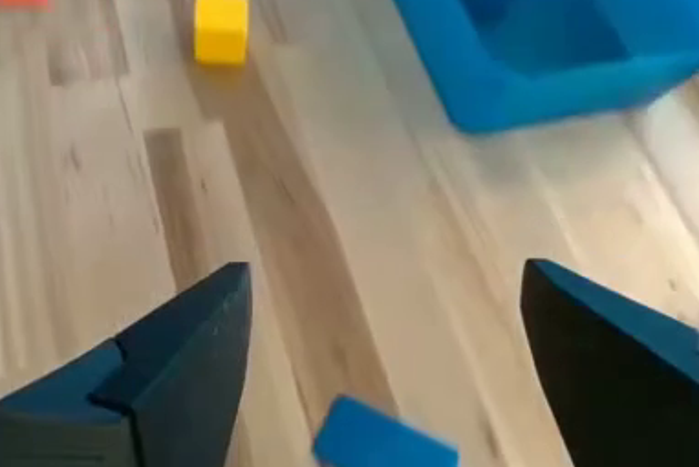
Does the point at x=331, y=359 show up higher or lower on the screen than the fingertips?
lower
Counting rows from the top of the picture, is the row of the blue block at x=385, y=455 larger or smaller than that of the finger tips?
larger
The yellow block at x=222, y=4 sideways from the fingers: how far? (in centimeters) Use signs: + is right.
-7.8
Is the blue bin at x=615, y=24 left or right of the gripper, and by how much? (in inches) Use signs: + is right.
+7.8
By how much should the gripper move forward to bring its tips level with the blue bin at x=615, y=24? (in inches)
14.3
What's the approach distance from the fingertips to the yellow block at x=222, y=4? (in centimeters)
26.2
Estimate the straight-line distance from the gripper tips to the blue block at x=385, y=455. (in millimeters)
183
